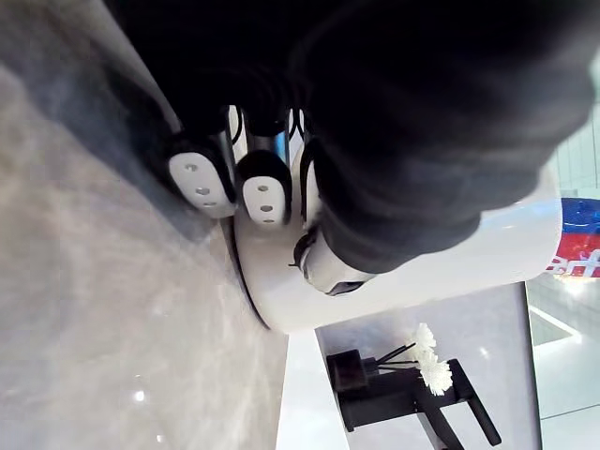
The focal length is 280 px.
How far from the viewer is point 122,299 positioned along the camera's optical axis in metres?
0.068

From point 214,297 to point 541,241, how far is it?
0.473ft

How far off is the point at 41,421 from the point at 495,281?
16.4cm

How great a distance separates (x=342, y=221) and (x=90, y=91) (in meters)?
0.072

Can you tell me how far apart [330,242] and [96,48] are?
0.082 meters

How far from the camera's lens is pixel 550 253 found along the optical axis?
0.431 ft

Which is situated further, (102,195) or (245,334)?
(245,334)

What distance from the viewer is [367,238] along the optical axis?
69 mm

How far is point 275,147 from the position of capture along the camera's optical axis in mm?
99

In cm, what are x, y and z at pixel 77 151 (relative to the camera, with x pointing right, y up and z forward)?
(-5.2, 1.9, 6.3)

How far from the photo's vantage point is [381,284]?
13.7 cm

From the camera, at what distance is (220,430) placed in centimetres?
9.9

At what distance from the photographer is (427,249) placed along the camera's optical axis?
0.224 feet

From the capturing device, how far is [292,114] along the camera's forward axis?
101mm

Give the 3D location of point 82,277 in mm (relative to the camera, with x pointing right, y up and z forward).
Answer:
(-48, -9, 60)

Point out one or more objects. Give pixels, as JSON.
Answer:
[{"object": "red-and-blue tube", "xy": [574, 251]}]

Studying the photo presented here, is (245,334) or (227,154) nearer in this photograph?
(227,154)
